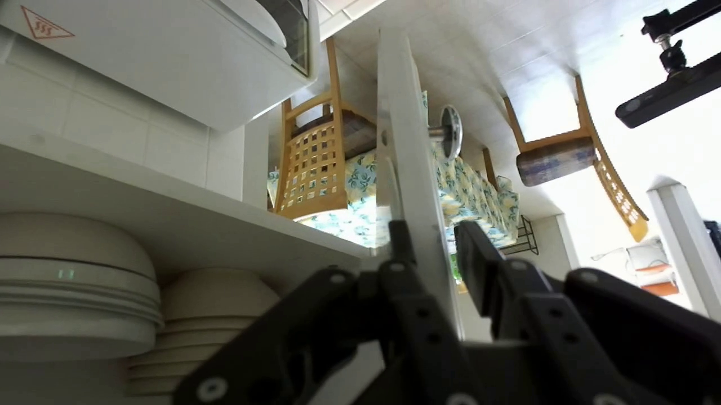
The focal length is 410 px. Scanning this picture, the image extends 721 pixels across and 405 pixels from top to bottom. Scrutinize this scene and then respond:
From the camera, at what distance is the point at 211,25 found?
52.0 centimetres

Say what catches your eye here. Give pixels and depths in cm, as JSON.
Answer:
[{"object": "cabinet door", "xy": [404, 158], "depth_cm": 17.8}]

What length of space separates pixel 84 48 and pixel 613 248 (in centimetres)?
664.3

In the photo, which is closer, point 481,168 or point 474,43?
point 474,43

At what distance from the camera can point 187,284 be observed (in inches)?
19.22

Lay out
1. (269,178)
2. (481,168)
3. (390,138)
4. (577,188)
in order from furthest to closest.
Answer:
(577,188)
(481,168)
(269,178)
(390,138)

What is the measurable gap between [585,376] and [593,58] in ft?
8.762

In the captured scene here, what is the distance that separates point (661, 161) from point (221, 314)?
4.166m

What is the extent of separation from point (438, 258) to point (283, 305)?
0.071 metres

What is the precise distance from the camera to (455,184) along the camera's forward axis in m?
2.123

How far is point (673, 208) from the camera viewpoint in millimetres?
4246

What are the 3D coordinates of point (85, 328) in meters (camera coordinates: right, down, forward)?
(-0.211, 0.096, 0.316)

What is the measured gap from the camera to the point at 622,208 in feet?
7.947

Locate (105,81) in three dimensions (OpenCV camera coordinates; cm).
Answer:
(-38.3, -18.1, 61.6)

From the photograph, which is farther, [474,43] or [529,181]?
[529,181]

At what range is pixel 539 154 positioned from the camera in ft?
8.174

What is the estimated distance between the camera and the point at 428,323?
0.094 meters

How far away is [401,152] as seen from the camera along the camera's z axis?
179 millimetres
